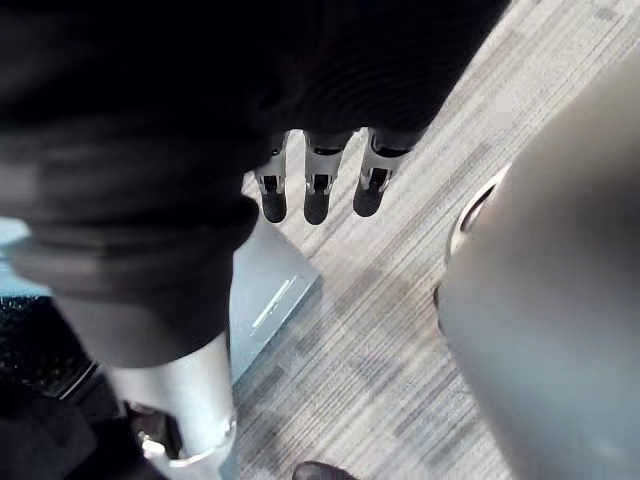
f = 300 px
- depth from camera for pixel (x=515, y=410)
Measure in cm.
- About 14.7 centimetres.
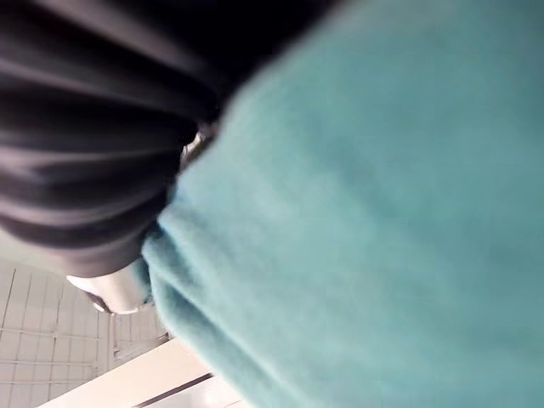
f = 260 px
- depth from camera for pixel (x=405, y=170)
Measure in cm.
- About 6.1 centimetres.
